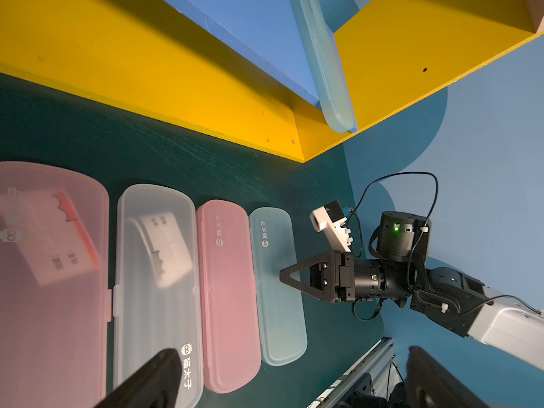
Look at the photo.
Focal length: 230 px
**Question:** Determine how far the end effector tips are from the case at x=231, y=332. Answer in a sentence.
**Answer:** The gap between the jaw tips and the case at x=231, y=332 is about 212 millimeters.

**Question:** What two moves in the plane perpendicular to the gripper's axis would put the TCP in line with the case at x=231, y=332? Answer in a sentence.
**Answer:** To center the case at x=231, y=332 on the tool axis, the gripper moves 76 millimeters left and 150 millimeters down.

